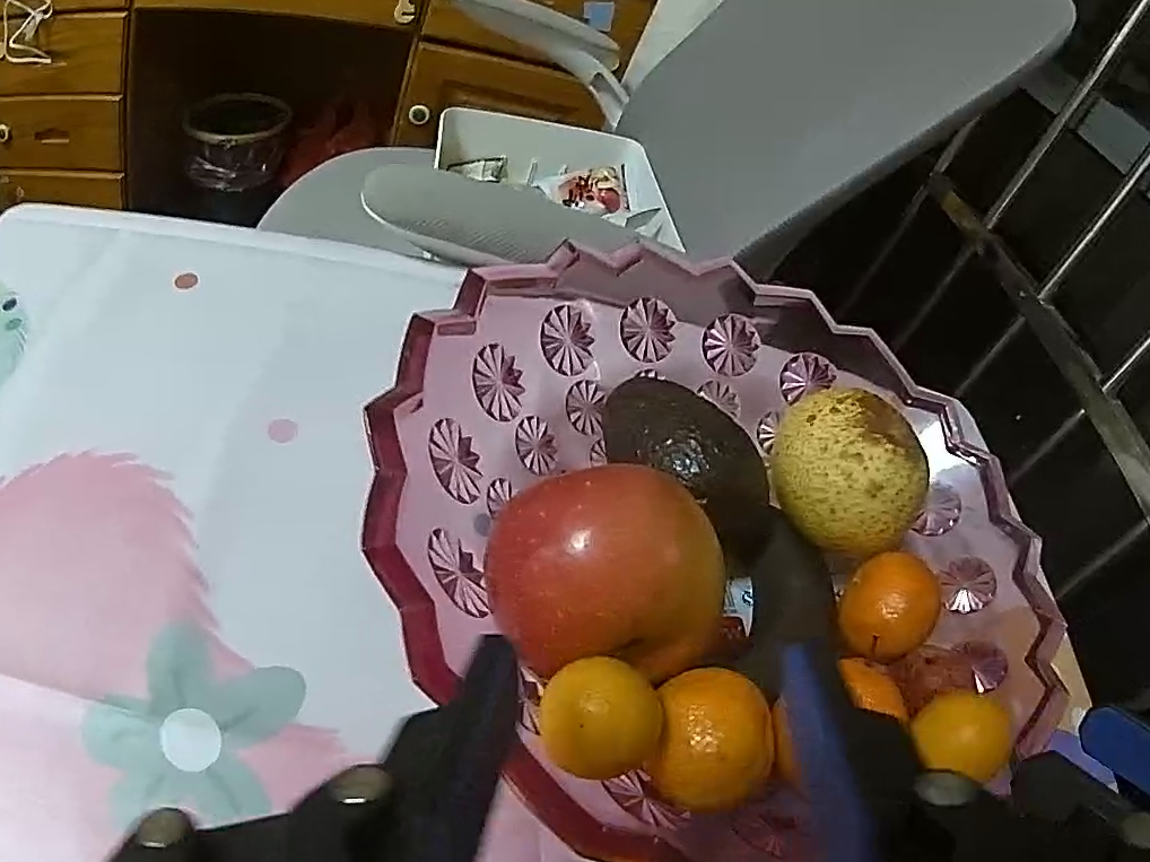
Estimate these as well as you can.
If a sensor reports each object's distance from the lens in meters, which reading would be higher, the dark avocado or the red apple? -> The dark avocado
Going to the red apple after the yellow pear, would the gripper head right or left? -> Left
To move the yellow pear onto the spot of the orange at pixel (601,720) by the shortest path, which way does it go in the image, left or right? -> Left
